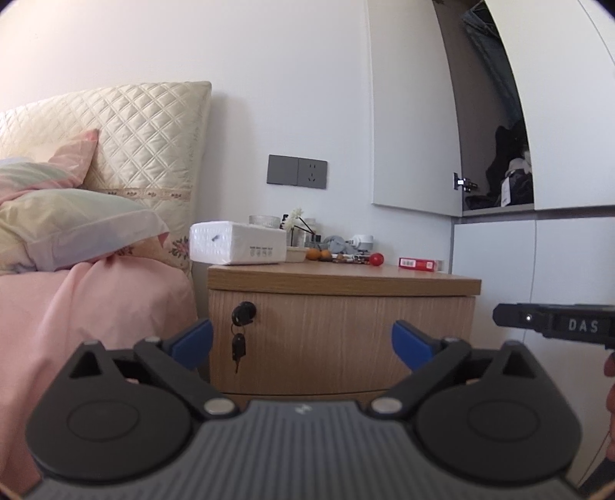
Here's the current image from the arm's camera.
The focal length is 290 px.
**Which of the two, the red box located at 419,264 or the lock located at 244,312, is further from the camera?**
The red box

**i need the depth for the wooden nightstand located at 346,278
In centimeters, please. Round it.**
About 35 cm

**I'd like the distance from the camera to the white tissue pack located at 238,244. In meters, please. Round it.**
About 0.38 m

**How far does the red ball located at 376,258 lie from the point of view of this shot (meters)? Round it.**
About 0.61 m

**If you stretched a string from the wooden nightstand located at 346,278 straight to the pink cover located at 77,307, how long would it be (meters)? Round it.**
About 0.30 m

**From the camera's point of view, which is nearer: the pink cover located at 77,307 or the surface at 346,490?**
The surface at 346,490

